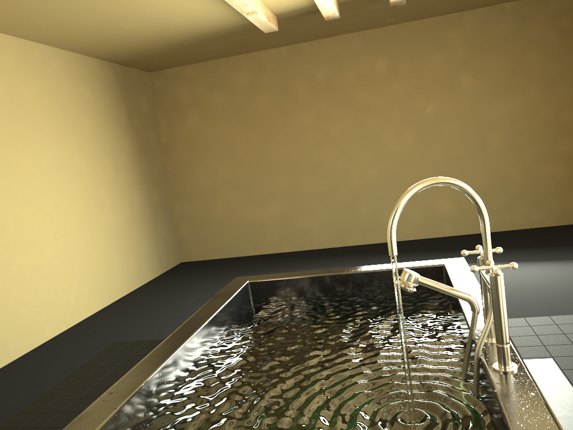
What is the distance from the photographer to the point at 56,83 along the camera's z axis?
15.9ft

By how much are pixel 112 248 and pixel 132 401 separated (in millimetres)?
4406

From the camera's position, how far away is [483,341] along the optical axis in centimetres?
122

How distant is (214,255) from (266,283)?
4715mm

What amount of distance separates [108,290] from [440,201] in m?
4.03

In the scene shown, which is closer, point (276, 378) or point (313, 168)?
point (276, 378)

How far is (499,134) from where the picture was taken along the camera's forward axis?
5.93 m

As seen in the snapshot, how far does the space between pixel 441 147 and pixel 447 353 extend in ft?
16.2

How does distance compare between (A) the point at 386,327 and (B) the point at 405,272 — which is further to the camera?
(A) the point at 386,327

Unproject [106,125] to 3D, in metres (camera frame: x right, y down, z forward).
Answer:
(-2.03, -0.92, 5.59)

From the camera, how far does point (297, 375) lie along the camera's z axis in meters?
1.52

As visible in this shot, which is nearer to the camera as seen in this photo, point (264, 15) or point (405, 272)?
point (405, 272)

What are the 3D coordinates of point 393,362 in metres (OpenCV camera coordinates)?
(0.33, 0.47, 1.52)

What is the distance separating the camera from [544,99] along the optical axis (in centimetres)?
578

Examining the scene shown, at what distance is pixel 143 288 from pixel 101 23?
2.94 m

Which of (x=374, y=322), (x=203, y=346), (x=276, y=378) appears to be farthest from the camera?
(x=374, y=322)

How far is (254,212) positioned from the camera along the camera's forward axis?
6713 mm

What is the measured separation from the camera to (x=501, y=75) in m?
5.84

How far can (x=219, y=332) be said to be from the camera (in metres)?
1.91

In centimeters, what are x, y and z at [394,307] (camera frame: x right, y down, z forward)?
(44, 40, 201)

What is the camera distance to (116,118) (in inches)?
229

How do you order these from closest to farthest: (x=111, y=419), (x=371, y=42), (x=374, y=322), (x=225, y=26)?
(x=111, y=419) < (x=374, y=322) < (x=225, y=26) < (x=371, y=42)

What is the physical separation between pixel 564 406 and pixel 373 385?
1.23 m
